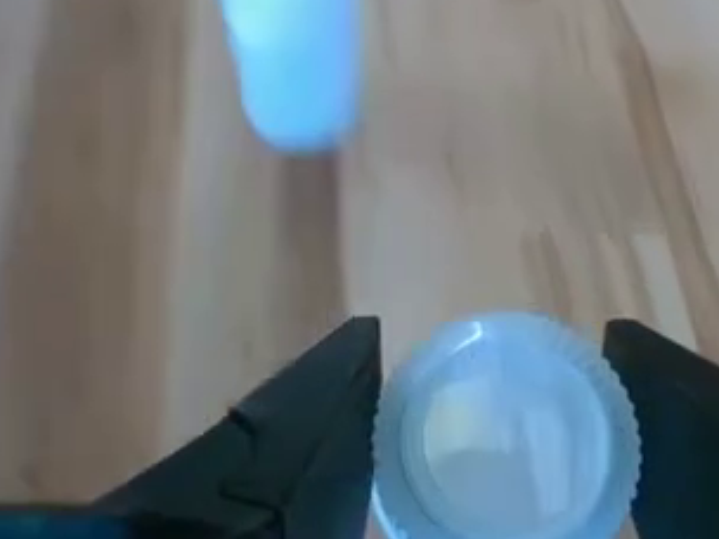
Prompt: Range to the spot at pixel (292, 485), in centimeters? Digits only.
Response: 6.2

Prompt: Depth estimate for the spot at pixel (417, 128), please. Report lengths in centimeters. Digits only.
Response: 22.1

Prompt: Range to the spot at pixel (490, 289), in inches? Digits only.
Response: 7.8

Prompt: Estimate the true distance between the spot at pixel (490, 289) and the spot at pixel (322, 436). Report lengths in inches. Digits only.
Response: 5.2

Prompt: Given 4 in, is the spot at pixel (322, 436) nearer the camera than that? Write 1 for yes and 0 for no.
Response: 1

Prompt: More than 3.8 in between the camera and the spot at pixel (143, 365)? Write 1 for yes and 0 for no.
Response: 1

